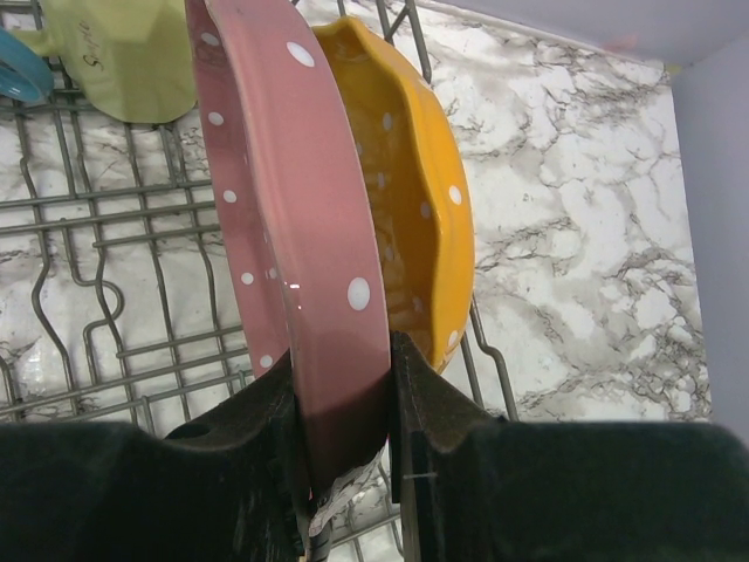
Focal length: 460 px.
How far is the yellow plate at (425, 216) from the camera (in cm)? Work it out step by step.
Physical size ≈ 13.0 cm
Edges: (371, 33), (453, 353)
Size in the image = √((453 - 371)² + (353 - 33)²) = 330 px
Distance from the camera = focal length × physical size / size in the image = 460 × 13.0 / 330 = 18.1 cm
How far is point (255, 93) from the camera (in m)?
0.09
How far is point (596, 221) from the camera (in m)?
0.45
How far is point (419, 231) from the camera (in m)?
0.18
